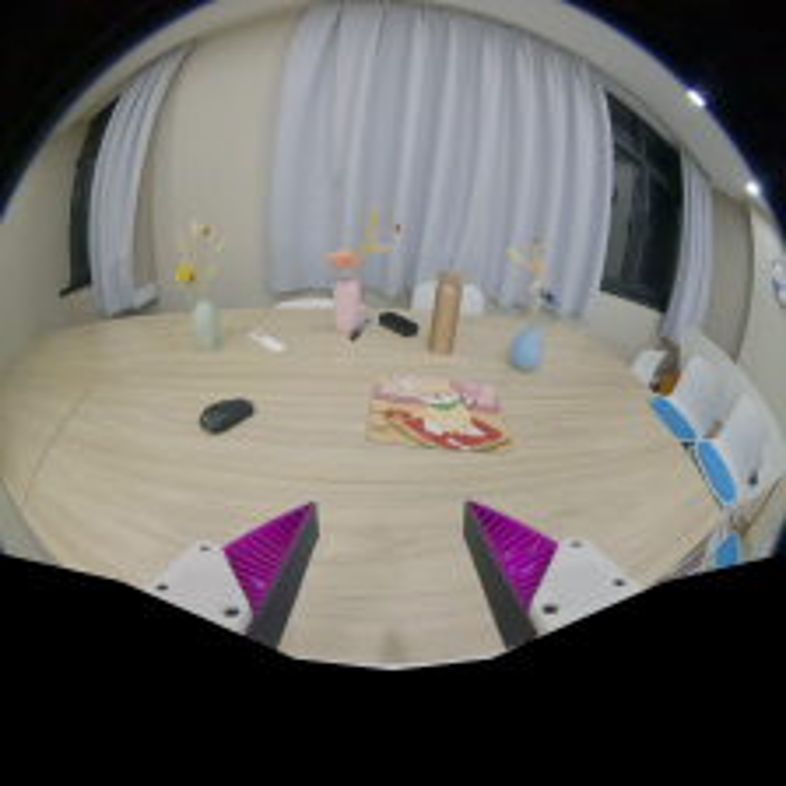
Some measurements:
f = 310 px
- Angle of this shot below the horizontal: 35°
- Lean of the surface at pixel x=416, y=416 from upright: 89°
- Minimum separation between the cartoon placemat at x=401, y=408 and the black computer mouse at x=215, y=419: 213 mm
